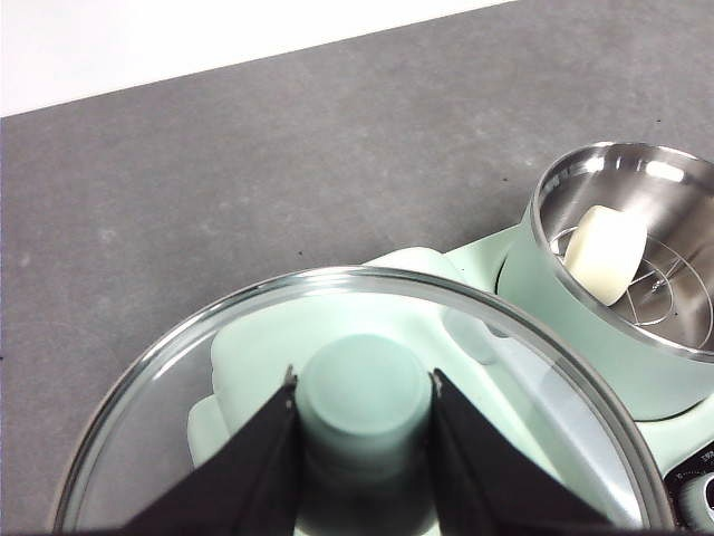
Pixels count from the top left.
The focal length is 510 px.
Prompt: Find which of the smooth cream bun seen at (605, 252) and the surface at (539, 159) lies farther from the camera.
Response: The surface at (539, 159)

